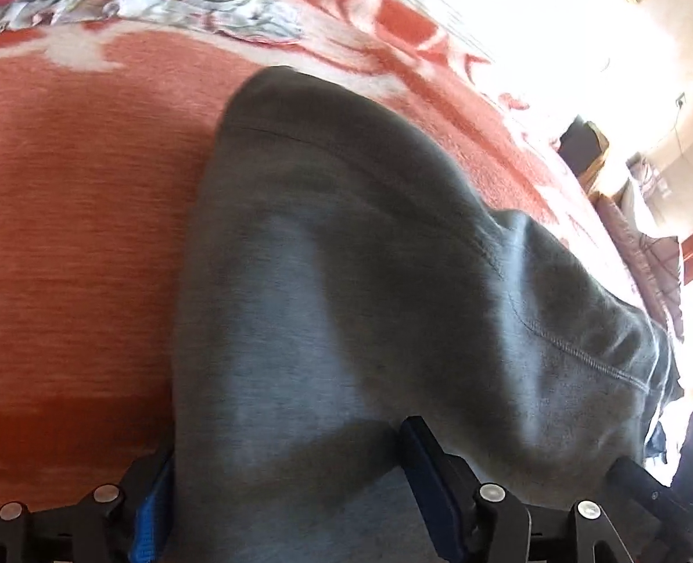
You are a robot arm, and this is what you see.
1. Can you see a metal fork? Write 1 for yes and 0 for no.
0
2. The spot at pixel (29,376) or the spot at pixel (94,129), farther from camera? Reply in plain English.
It would be the spot at pixel (94,129).
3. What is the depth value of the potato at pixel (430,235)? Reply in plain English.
This photo doesn't show any potato.
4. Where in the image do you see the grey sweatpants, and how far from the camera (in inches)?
(355,298), 4.7 in
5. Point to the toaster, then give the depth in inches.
There isn't a toaster in this view.
